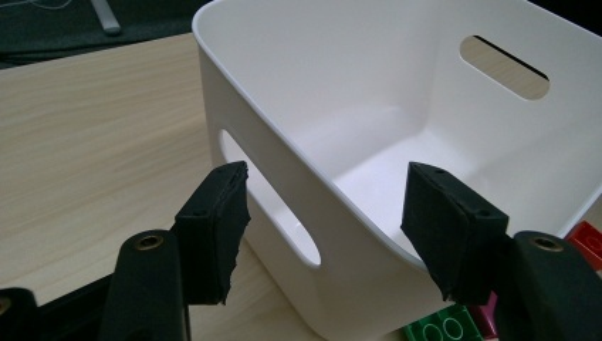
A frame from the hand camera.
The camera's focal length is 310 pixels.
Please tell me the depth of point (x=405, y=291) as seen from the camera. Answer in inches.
The camera is 3.5 in from point (x=405, y=291).
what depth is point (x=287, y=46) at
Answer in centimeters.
Close to 21.4 cm.
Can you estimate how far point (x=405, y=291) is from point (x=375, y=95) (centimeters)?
I get 27.9 cm.
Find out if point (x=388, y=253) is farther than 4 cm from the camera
yes
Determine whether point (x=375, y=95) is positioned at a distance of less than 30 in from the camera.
yes
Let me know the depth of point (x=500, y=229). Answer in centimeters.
I'd estimate 6.8 cm.
